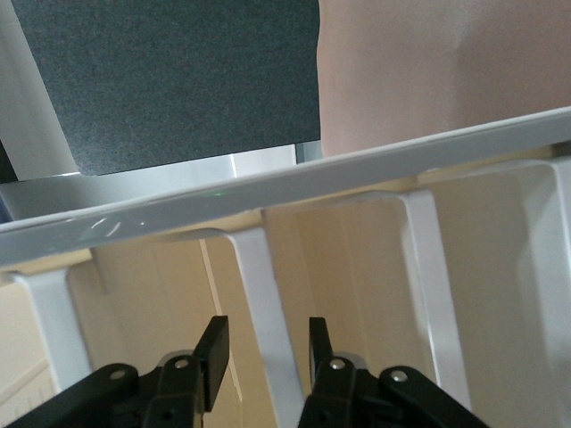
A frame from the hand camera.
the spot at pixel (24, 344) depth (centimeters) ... 17.7
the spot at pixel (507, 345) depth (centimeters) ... 19.9
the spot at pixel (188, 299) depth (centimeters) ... 21.7
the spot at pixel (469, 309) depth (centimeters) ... 21.4
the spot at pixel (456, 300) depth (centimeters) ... 21.5
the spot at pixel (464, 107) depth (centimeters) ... 23.4
